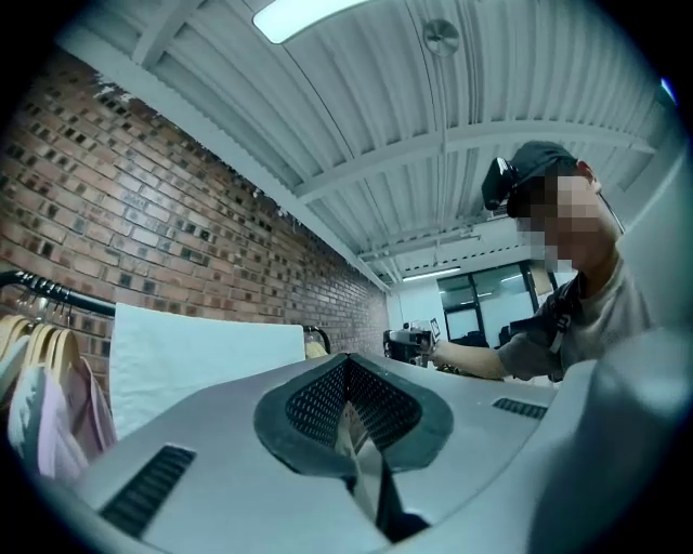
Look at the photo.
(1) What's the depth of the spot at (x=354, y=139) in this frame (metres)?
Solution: 1.123 metres
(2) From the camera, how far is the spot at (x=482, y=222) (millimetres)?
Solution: 1853 millimetres
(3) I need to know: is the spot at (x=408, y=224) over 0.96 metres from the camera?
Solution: yes
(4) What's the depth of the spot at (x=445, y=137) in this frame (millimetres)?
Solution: 872 millimetres
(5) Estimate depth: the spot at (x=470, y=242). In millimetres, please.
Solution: 3015 millimetres
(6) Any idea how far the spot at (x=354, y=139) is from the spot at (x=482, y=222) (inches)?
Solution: 79.4 inches
